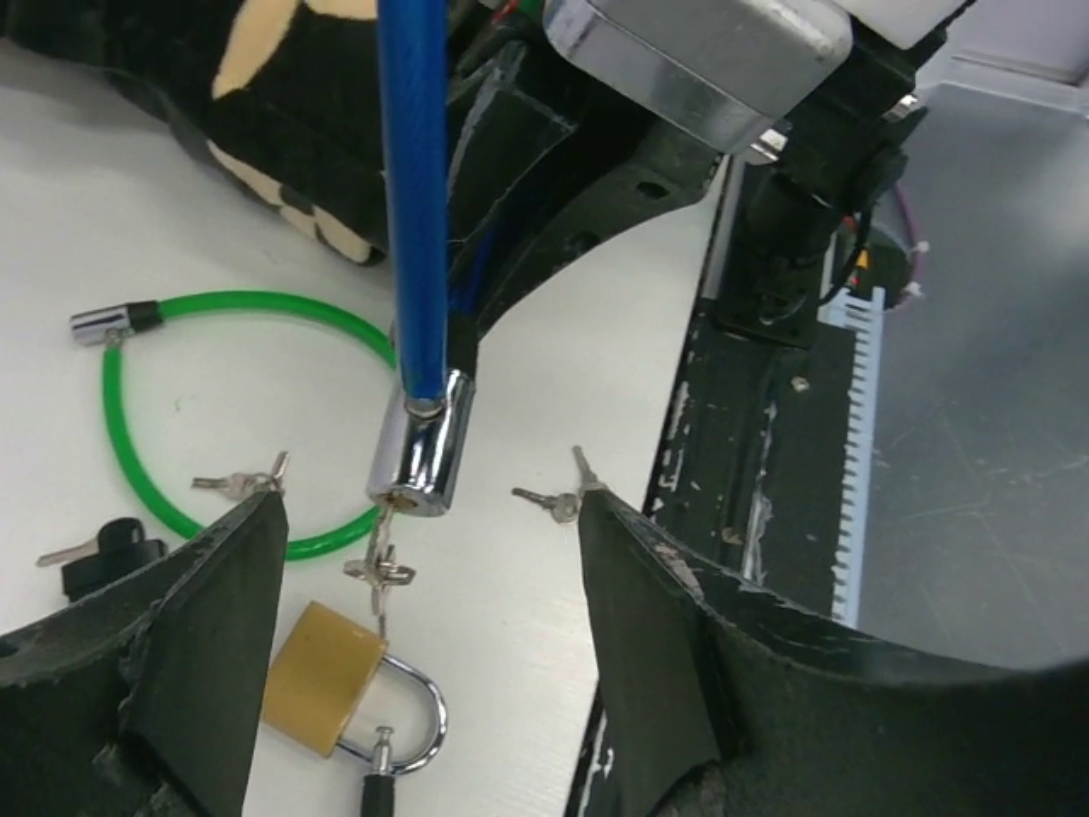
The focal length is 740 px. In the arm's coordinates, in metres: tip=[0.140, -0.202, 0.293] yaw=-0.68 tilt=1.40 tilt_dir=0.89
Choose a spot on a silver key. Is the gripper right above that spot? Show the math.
Silver key: at (558, 501)
Where the gripper would land: (434, 706)
Error right in the image: about 0.077 m
Error up in the image: about 0.121 m
Image right, in the arm's axes = (cos(yaw), sin(yaw)) = (cos(-0.68), sin(-0.68)) = (0.778, -0.629)
Image up, in the arm's axes = (-sin(yaw), cos(yaw)) = (0.629, 0.778)
Move = error right * image right + error up * image up = 0.077 * (0.778, -0.629) + 0.121 * (0.629, 0.778) = (0.136, 0.046) m
Target = tip + move = (0.140, -0.202) + (0.136, 0.046) = (0.276, -0.156) m
Length of the move = sqrt(0.136^2 + 0.046^2) = 0.144 m
Lined up (within 0.02 m)? 0.144 >= 0.02, so no
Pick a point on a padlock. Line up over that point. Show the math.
Padlock: at (332, 656)
Where the gripper would land: (434, 706)
Error right in the image: about -0.055 m
Error up in the image: about 0.025 m
Image right, in the arm's axes = (cos(yaw), sin(yaw)) = (cos(-0.68), sin(-0.68)) = (0.778, -0.629)
Image up, in the arm's axes = (-sin(yaw), cos(yaw)) = (0.629, 0.778)
Move = error right * image right + error up * image up = -0.055 * (0.778, -0.629) + 0.025 * (0.629, 0.778) = (-0.027, 0.054) m
Target = tip + move = (0.140, -0.202) + (-0.027, 0.054) = (0.113, -0.148) m
Length of the move = sqrt((-0.027)^2 + 0.054^2) = 0.060 m
Lined up to begin with (within 0.02 m)? 0.060 >= 0.02, so no
